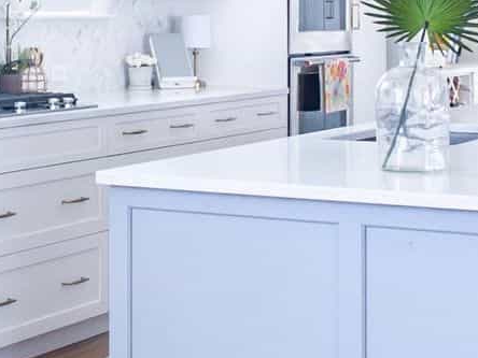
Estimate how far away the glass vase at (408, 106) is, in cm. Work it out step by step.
Edges: (419, 40), (419, 172)
Actual span ≈ 31.0 cm
Apparent span = 172 − 40 = 132 px
Focal length ≈ 1420 px
Depth = focal length × actual span ÷ apparent span = 1420 × 31.0 ÷ 132 = 333.5 cm
